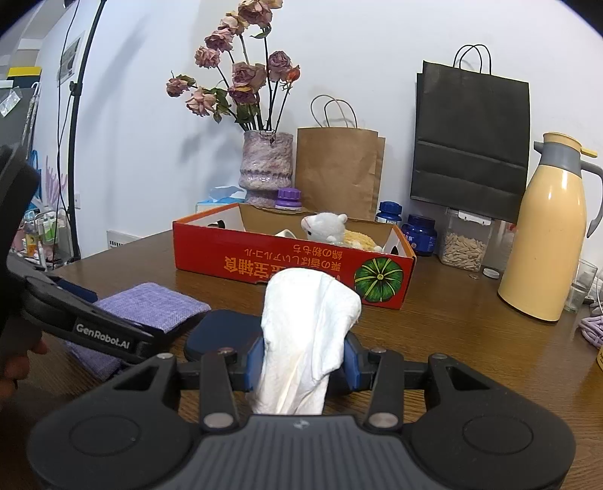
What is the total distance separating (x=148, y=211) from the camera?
3.205 ft

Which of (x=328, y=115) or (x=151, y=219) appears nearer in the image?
(x=328, y=115)

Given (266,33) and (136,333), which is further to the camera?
(266,33)

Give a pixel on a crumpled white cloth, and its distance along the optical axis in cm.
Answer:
(309, 317), 14.5 cm

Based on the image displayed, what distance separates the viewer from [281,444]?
4.9 centimetres

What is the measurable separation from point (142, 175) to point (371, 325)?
1.052 metres

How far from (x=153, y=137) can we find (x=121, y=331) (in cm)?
101.8

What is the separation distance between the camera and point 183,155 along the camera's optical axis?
33.10 inches

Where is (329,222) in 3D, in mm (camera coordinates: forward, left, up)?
(380, -38, 67)

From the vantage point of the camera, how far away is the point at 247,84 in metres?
0.489

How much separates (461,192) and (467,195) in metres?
0.016

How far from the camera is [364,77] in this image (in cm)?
57.6

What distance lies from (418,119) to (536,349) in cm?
48.0

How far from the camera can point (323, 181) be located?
0.633 meters

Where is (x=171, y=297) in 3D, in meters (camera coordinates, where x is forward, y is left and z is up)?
(0.275, 0.139, -0.027)

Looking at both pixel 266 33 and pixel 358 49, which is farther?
pixel 358 49

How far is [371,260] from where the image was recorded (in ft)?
1.055

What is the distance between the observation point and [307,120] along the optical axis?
2.191 feet
